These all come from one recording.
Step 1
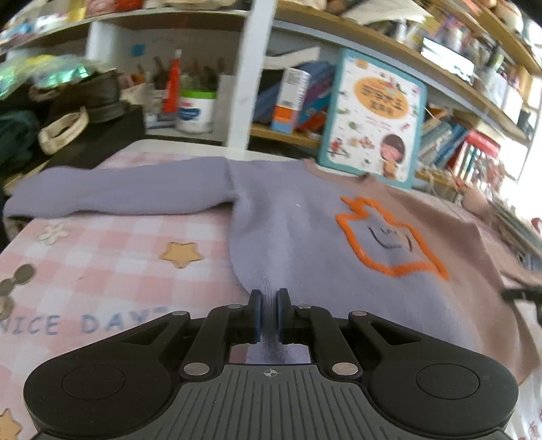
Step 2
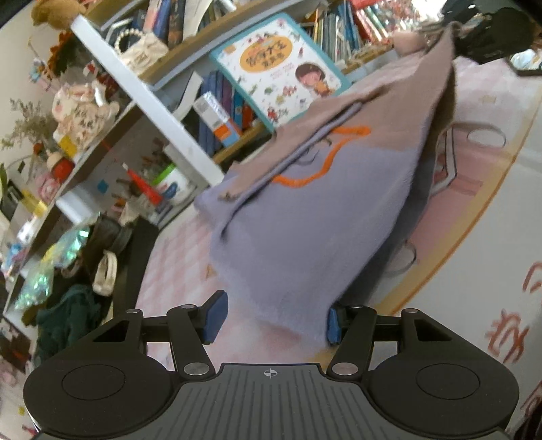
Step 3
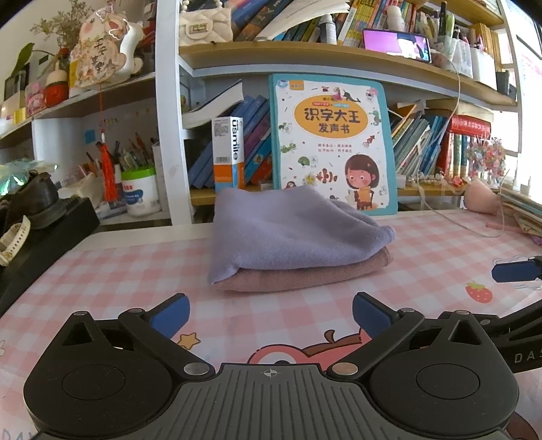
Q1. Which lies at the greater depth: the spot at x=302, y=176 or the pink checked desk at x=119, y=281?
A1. The spot at x=302, y=176.

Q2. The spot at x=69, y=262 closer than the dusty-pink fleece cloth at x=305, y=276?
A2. No.

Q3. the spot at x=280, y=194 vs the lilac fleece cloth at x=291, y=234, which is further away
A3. The spot at x=280, y=194.

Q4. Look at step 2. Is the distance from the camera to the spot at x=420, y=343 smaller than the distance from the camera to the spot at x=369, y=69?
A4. Yes.

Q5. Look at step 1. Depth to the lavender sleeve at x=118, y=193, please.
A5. ~9.3 inches.

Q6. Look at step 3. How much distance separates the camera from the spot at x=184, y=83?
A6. ~19.6 inches.

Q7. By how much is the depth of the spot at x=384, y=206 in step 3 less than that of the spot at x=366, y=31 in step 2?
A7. 3.9 inches.

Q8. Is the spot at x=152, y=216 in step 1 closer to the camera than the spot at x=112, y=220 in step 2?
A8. Yes.

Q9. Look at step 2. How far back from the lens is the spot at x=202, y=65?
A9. ~22.8 inches.

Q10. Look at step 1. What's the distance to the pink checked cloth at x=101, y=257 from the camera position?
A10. ~6.9 inches.

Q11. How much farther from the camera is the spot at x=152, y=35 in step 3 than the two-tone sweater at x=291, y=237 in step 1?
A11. 5.2 inches.

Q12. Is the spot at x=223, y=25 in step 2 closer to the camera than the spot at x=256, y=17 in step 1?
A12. No.

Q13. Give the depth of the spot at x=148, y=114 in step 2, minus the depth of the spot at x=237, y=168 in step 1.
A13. 6.1 inches.

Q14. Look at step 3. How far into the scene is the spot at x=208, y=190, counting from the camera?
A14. ~19.3 inches.

